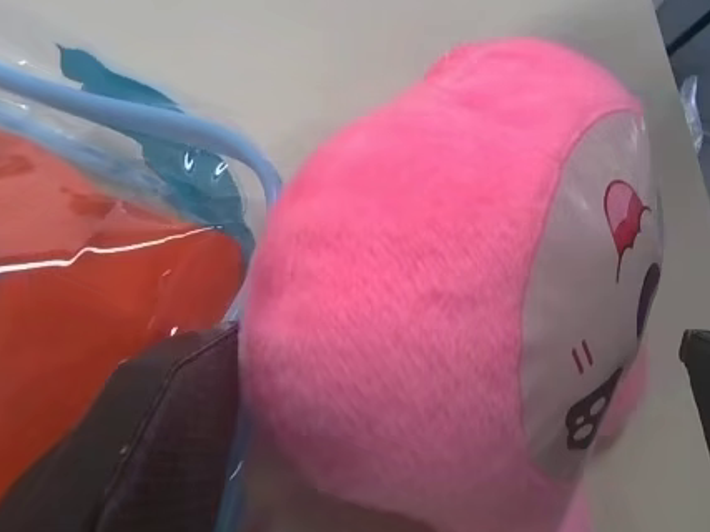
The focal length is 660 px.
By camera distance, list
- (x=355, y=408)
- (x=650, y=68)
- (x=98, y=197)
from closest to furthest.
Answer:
(x=355, y=408), (x=98, y=197), (x=650, y=68)

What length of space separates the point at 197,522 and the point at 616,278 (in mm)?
71

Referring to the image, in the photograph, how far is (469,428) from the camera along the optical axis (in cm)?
8.0

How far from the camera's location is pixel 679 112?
0.221 meters

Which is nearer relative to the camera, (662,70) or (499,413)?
(499,413)

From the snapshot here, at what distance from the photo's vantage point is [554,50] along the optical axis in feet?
0.378

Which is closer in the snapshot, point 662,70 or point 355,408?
point 355,408

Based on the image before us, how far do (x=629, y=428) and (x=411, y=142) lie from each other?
0.084m

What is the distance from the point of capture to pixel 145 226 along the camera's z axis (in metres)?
0.115

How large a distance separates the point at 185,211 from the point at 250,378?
5.4 centimetres

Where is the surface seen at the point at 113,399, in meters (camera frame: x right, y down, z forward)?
(-0.025, 0.014, 0.071)

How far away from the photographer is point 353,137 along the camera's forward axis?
100mm

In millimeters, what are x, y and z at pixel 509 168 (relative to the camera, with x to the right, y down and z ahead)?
(21, -13, 90)

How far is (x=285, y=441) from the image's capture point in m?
0.087

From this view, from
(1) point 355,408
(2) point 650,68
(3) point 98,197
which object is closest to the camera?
(1) point 355,408

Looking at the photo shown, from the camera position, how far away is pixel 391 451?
0.081 m

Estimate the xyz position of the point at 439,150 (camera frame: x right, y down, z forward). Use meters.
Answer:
(0.012, -0.016, 0.094)

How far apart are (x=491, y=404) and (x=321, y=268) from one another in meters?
0.028

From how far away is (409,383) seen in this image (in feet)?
0.259

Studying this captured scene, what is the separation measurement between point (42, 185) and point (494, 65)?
78 millimetres

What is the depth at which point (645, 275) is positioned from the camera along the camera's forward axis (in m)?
0.110
